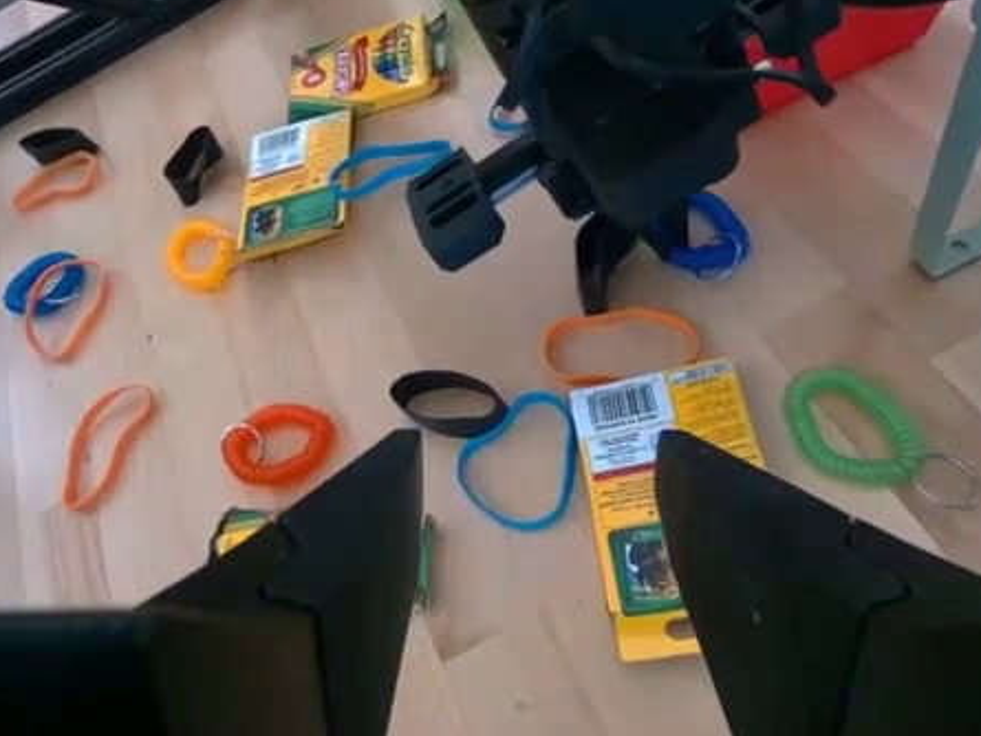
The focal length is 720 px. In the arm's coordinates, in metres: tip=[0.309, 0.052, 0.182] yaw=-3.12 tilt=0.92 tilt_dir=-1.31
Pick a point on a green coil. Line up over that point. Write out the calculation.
Green coil: at (889, 472)
Going straight down, the gripper lands at: (662, 632)
Offset right in the picture ≈ 0.092 m
Offset up in the picture ≈ 0.055 m
Picture right, in the arm's axes = (cos(yaw), sin(yaw)) = (cos(-3.12), sin(-3.12)) = (-1.000, -0.022)
Picture up, in the arm's axes = (-sin(yaw), cos(yaw)) = (0.022, -1.000)
Move = offset right × picture right + offset up × picture up = 0.092 × (-1.000, -0.022) + 0.055 × (0.022, -1.000) = (-0.091, -0.057) m
Target = tip + move = (0.309, 0.052) + (-0.091, -0.057) = (0.218, -0.005) m
Distance to move = √((-0.091)² + (-0.057)²) = 0.107 m
Already lined up (within 0.02 m)? 0.107 ≥ 0.02, so no
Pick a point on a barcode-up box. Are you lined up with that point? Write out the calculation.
Barcode-up box: at (688, 399)
Going straight down, the gripper lands at: (662, 632)
Offset right in the picture ≈ 0.022 m
Offset up in the picture ≈ 0.092 m
Picture right, in the arm's axes = (cos(yaw), sin(yaw)) = (cos(-3.12), sin(-3.12)) = (-1.000, -0.022)
Picture up, in the arm's axes = (-sin(yaw), cos(yaw)) = (0.022, -1.000)
Move = offset right × picture right + offset up × picture up = 0.022 × (-1.000, -0.022) + 0.092 × (0.022, -1.000) = (-0.020, -0.092) m
Target = tip + move = (0.309, 0.052) + (-0.020, -0.092) = (0.289, -0.040) m
Distance to move = √((-0.020)² + (-0.092)²) = 0.094 m
Lined up (within 0.02 m)? 0.094 ≥ 0.02, so no
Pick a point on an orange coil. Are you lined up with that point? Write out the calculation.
Orange coil: at (287, 472)
Going straight down, the gripper lands at: (662, 632)
Offset right in the picture ≈ -0.168 m
Offset up in the picture ≈ 0.081 m
Picture right, in the arm's axes = (cos(yaw), sin(yaw)) = (cos(-3.12), sin(-3.12)) = (-1.000, -0.022)
Picture up, in the arm's axes = (-sin(yaw), cos(yaw)) = (0.022, -1.000)
Move = offset right × picture right + offset up × picture up = -0.168 × (-1.000, -0.022) + 0.081 × (0.022, -1.000) = (0.170, -0.077) m
Target = tip + move = (0.309, 0.052) + (0.170, -0.077) = (0.479, -0.025) m
Distance to move = √(0.170² + (-0.077)²) = 0.187 m
Lined up (within 0.02 m)? 0.187 ≥ 0.02, so no
